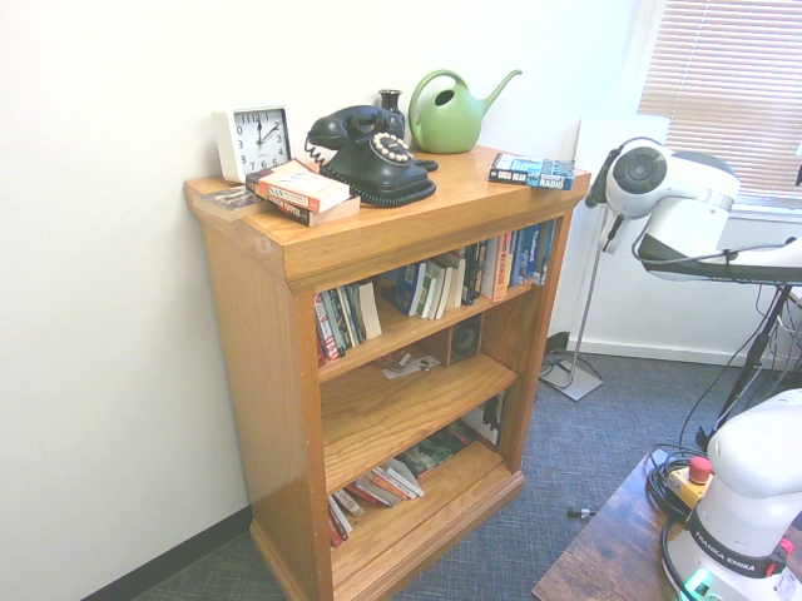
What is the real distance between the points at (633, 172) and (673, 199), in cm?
7.6
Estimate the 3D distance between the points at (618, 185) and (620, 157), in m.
0.042
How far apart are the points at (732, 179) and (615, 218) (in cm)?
19.1
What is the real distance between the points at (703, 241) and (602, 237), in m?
0.197
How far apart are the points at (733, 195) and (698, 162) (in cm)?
6.8
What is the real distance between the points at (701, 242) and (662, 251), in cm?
5.0
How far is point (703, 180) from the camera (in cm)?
68.7
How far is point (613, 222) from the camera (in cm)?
85.7
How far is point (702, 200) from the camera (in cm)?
69.2
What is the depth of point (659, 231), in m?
0.725
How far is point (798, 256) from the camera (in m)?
0.584
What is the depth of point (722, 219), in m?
0.701
